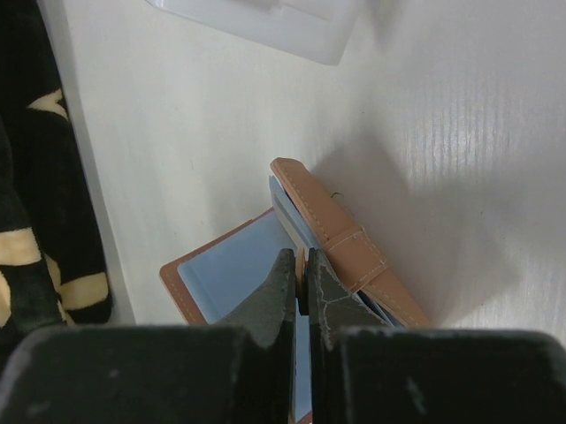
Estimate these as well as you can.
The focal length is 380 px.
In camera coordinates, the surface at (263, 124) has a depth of 8.6 inches.
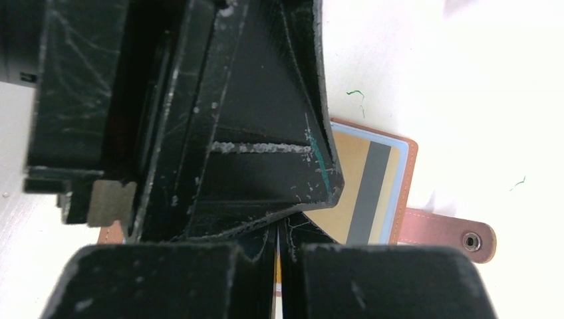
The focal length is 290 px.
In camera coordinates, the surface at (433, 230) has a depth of 6.7 inches.
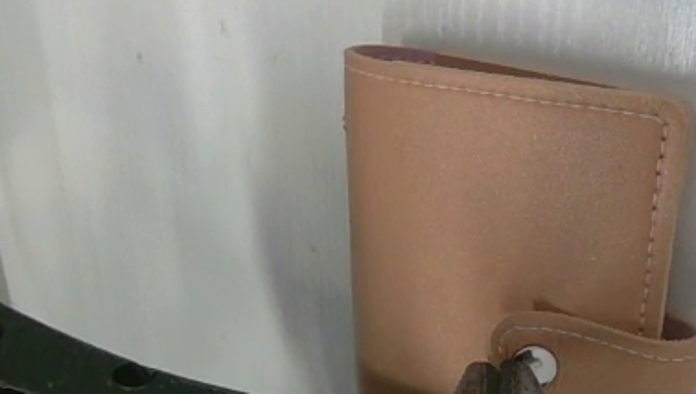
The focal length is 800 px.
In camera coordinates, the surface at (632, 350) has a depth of 5.4 inches.
